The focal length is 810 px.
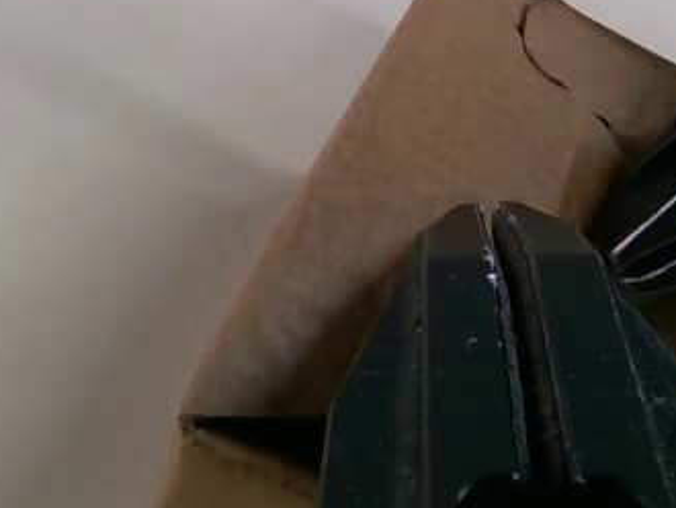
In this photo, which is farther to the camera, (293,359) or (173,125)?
(173,125)

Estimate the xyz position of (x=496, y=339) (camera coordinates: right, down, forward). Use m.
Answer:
(0.013, 0.007, 0.067)

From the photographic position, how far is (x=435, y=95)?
0.115m

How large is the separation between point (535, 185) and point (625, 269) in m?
0.017

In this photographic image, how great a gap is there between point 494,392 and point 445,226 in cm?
2.4

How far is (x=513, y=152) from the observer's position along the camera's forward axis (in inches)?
4.47

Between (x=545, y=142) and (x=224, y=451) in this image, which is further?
(x=545, y=142)

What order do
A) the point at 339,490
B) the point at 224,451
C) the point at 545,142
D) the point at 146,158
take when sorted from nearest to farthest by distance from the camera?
1. the point at 339,490
2. the point at 224,451
3. the point at 545,142
4. the point at 146,158

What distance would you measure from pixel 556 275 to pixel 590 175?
0.172 ft

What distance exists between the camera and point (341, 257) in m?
0.095

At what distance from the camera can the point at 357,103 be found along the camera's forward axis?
0.359 ft

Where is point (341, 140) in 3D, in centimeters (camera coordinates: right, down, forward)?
(0.0, -1.5, 10.5)

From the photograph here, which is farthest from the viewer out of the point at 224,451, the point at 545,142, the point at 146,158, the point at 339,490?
the point at 146,158

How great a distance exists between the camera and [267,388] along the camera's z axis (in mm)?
86

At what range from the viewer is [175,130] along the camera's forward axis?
0.179m

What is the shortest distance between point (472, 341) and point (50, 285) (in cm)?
10.5

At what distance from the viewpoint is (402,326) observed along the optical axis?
0.234ft

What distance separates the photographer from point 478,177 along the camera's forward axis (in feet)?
0.355

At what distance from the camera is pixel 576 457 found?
0.057 m

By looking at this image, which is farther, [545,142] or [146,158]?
[146,158]

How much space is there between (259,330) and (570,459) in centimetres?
4.1

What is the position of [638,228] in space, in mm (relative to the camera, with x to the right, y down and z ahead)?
(41, -3, 106)
